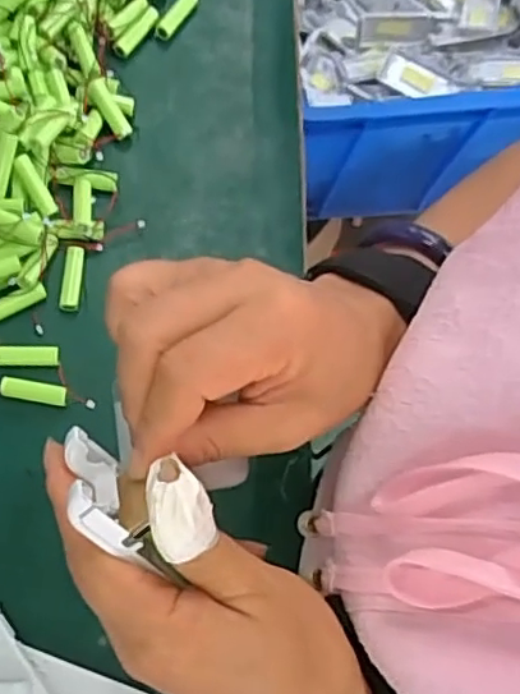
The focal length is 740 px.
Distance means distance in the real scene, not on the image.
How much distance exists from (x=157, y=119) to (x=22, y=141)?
0.411ft

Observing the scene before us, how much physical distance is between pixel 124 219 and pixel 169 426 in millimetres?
376

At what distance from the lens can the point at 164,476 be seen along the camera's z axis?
0.235 meters

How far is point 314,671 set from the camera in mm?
255

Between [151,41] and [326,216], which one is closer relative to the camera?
[151,41]

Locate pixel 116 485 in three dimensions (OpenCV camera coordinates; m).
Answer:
(-0.053, 0.050, 0.262)

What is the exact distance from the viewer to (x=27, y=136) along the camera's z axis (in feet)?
1.798

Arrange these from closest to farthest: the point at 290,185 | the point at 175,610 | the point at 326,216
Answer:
the point at 175,610
the point at 290,185
the point at 326,216

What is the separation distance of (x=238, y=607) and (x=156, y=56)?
530 millimetres

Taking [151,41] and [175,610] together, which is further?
[151,41]

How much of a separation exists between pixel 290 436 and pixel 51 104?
409 mm

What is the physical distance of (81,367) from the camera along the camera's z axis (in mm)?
538

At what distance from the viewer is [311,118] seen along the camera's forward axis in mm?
716

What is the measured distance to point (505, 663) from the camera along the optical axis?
231mm

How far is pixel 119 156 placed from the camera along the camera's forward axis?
61.0cm

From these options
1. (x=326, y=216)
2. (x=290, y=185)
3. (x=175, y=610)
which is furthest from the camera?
(x=326, y=216)

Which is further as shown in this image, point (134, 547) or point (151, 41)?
point (151, 41)

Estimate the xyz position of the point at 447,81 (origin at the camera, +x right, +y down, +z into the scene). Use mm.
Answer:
(187, -275, 828)

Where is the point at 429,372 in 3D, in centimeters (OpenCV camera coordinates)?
(5.7, 1.0, 27.1)

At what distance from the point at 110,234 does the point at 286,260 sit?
5.51 inches

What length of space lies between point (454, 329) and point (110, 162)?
1.353ft

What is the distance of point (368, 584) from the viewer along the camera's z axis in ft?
0.896

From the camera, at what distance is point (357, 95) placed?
834 mm
